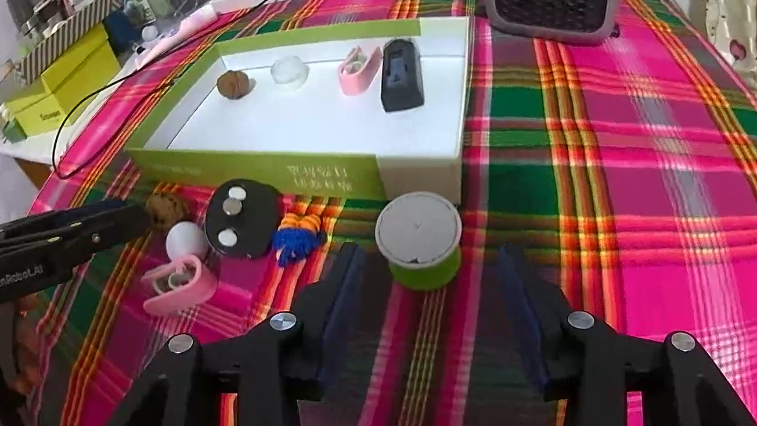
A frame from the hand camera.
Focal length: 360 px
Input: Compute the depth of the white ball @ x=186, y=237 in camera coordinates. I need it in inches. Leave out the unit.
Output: 6.2
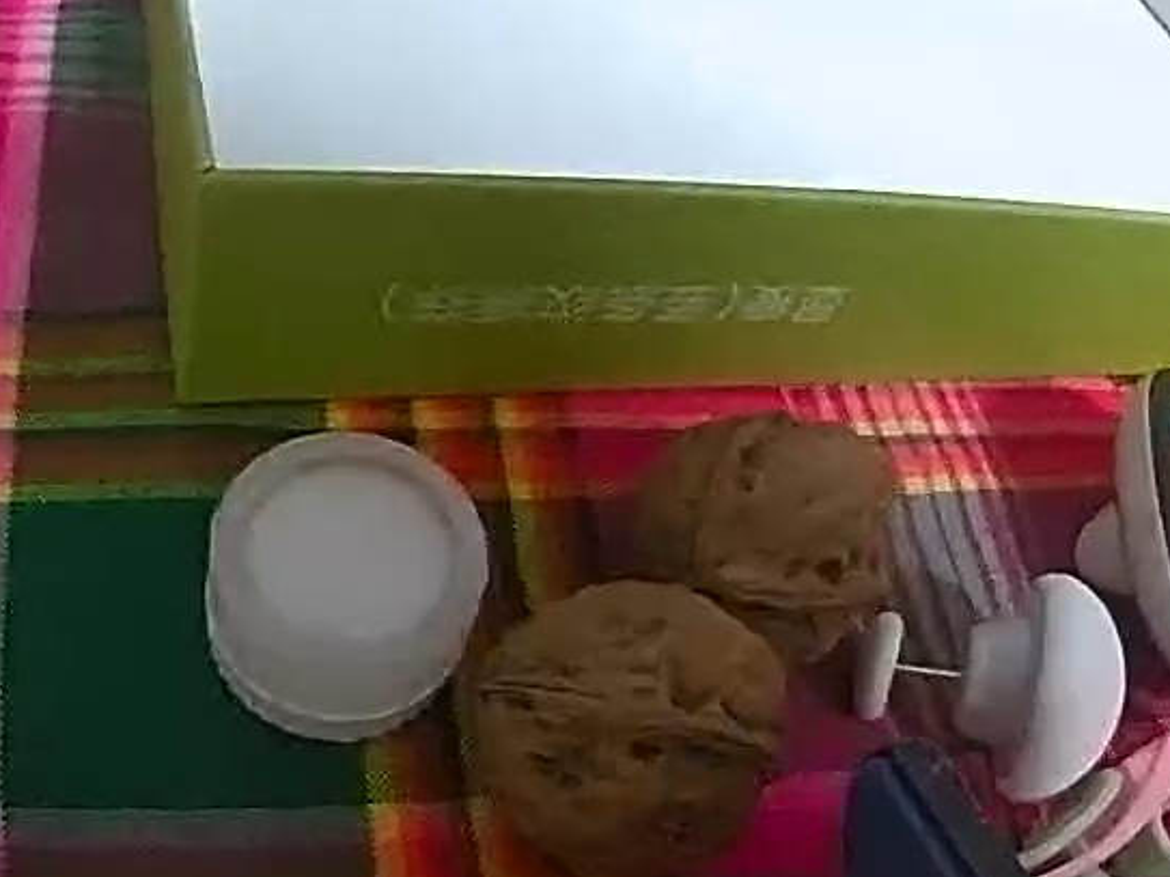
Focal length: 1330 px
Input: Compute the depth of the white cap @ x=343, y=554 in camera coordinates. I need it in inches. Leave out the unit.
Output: 5.1
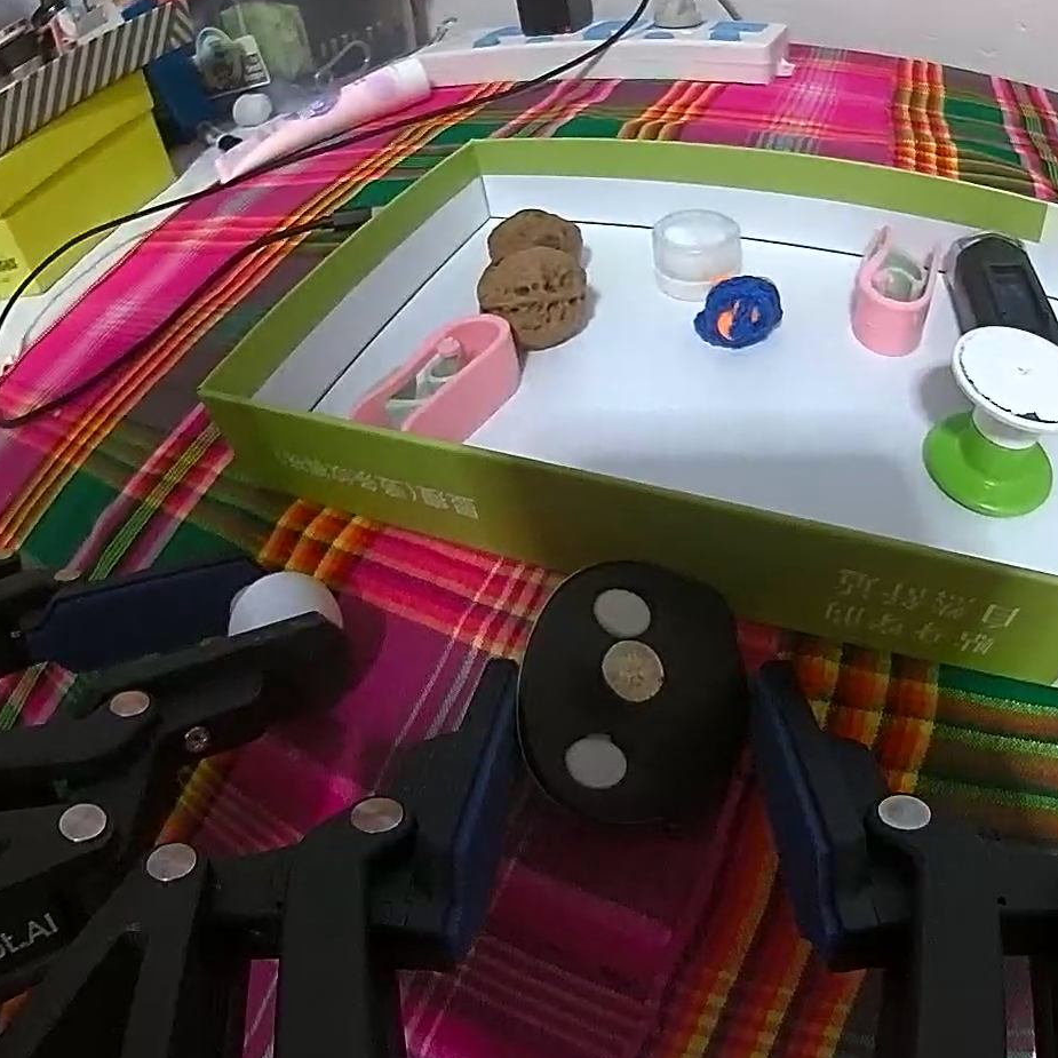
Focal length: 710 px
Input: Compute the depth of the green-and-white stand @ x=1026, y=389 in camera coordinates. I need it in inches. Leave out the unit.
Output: 5.1
